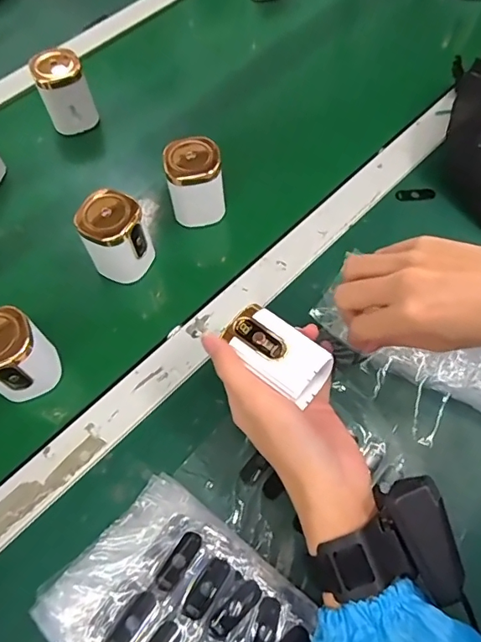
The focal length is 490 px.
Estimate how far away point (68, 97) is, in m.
0.552
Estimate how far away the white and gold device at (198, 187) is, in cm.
49.9
